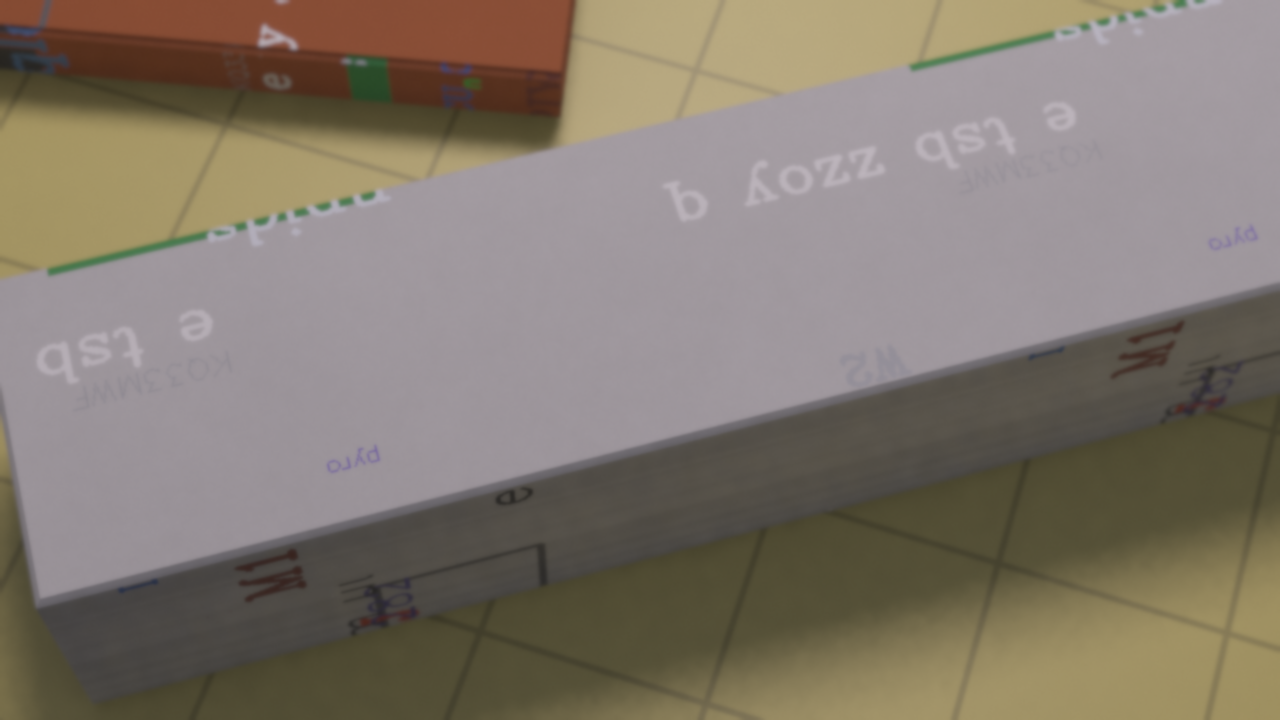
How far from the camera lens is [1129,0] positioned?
1.225ft

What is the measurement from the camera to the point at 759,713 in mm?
319

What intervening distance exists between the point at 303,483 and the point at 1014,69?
112mm

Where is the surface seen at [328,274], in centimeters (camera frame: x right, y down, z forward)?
(-4.0, -1.1, 30.7)

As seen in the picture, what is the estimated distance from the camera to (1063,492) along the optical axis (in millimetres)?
334

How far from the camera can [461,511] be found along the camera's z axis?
0.973 feet

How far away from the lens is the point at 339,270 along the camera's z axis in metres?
0.31

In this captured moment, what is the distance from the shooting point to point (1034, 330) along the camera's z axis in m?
0.30

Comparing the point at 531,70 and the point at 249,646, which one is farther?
the point at 531,70

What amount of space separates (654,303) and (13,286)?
0.08 meters

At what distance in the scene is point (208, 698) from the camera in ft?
1.05

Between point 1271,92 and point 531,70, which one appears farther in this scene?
point 531,70

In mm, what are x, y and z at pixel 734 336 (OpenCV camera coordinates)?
(12, -3, 303)

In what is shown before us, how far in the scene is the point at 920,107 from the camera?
0.32 meters

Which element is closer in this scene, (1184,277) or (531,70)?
(1184,277)

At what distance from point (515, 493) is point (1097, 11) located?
0.447ft

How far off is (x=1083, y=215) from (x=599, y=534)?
3.02 inches

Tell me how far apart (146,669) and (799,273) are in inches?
3.96

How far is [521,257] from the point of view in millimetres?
308

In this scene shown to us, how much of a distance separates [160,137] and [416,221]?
0.221 ft

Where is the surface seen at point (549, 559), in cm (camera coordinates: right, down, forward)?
(-1.2, 2.7, 31.8)
